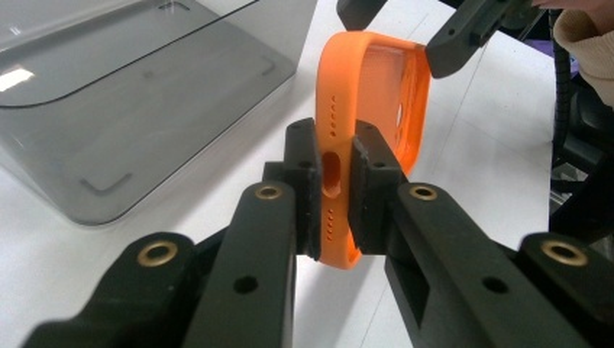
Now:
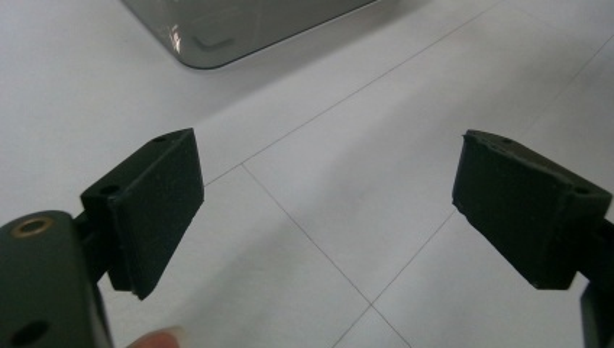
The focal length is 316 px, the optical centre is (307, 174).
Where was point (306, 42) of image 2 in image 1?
[211, 158]
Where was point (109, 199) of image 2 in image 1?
on the gripper
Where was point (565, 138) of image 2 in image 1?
hidden
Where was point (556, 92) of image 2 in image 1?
[437, 164]
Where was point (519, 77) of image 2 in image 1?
hidden
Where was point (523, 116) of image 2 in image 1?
hidden
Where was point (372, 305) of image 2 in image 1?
out of view
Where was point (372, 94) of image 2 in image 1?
hidden
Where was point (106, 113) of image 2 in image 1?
out of view
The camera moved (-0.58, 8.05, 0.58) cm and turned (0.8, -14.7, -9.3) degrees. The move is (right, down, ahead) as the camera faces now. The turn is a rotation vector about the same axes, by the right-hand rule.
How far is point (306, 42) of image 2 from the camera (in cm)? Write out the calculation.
In image 1: (211, 158)
Lens distortion: small
With the camera's turn undone = (211, 158) rotated by (-0.8, 14.7, 9.3) degrees = (298, 155)
Shift in y = 155 - 42 = 113 px
Pixels from centre = 155 - 174 = -19 px
Depth = (focal length * move down - pixels from centre * move ahead) / shift = (316 * 8.05 - (-19) * 0.58) / 113 = (2543.8 - (-11.02)) / 113 = 2554.82 / 113 = 22.6 cm
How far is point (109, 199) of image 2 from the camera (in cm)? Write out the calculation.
In image 1: it moves with the camera, so can't triangulate
Depth by eye: about 6.5 cm
